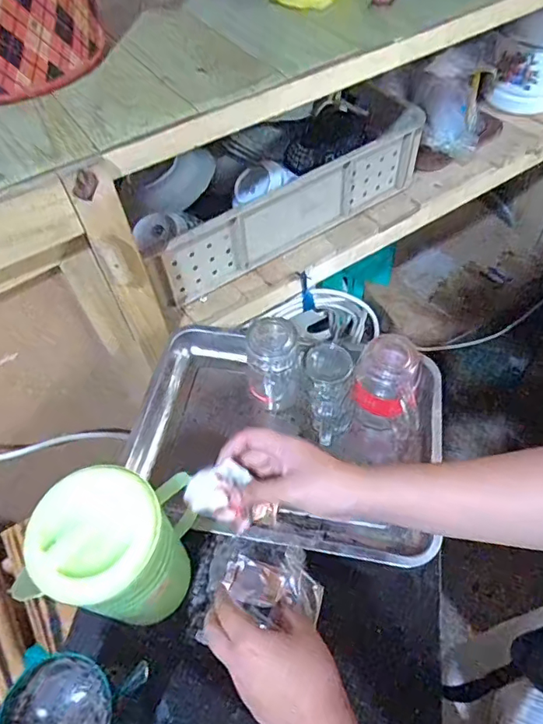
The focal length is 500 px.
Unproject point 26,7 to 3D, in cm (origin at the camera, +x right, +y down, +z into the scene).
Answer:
(-26.6, -38.4, 53.8)

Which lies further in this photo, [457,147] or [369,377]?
[457,147]

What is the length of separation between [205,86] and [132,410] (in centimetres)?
52.9

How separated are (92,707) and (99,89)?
660 millimetres

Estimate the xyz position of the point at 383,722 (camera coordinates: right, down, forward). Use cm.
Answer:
(11.1, 35.5, 48.9)

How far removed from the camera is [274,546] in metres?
0.55

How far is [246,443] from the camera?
0.47m

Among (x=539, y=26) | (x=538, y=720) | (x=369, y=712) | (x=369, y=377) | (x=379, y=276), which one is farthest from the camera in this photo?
(x=379, y=276)

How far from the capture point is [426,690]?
1.651ft

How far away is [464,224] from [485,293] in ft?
0.91

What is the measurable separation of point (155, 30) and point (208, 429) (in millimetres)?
559

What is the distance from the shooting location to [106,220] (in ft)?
1.91

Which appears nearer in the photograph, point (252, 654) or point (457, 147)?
point (252, 654)

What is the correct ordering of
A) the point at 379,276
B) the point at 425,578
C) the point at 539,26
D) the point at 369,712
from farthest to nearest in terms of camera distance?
the point at 379,276 → the point at 539,26 → the point at 425,578 → the point at 369,712

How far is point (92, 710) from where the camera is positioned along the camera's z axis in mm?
419

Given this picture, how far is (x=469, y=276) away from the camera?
1.46m

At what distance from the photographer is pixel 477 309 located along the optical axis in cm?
145.3

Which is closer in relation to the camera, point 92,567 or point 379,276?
point 92,567

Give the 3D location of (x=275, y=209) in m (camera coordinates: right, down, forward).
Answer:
(0.007, -0.250, 0.815)

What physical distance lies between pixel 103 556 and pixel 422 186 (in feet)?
2.93

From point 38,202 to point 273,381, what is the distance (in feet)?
1.10

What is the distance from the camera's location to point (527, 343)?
4.916 ft

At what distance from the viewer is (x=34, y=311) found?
0.67m
